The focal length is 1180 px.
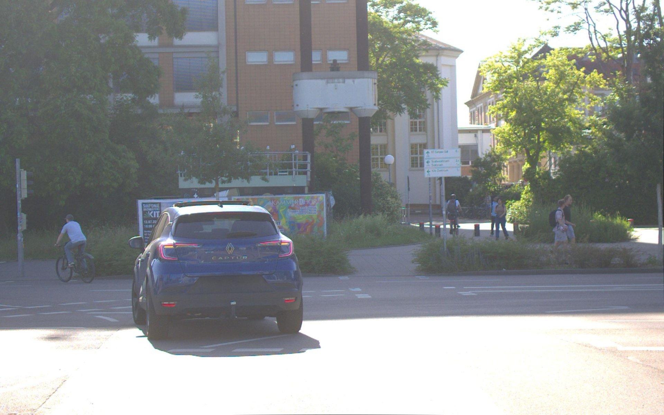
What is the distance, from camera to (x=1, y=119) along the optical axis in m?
43.1

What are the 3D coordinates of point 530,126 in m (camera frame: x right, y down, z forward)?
(11.81, -4.50, 69.74)

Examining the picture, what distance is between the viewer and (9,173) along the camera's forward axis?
43.1m

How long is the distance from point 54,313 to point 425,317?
6556mm

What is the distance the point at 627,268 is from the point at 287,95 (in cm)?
4265

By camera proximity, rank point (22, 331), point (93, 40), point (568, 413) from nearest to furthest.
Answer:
1. point (568, 413)
2. point (22, 331)
3. point (93, 40)

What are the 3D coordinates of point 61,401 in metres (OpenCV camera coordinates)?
(-2.07, 1.52, 9.15)

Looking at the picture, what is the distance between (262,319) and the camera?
1390 centimetres

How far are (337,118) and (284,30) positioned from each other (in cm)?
1400

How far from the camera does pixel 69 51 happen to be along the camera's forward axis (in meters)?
46.9

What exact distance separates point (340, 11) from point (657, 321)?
5831cm

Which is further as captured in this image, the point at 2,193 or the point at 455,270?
the point at 2,193

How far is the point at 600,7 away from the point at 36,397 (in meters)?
58.5

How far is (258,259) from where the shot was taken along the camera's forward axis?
1304cm

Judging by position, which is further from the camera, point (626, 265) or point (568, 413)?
point (626, 265)

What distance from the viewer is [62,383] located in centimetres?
999

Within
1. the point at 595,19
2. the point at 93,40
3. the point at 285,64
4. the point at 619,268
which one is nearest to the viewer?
the point at 619,268

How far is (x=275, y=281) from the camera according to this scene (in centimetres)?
1298

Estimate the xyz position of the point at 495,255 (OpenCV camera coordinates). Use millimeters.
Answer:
(4469, 1389, 32033)

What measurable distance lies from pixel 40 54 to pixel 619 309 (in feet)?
128

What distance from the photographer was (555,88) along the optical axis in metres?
67.6

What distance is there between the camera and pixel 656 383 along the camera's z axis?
952 cm

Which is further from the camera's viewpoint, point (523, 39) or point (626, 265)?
point (523, 39)
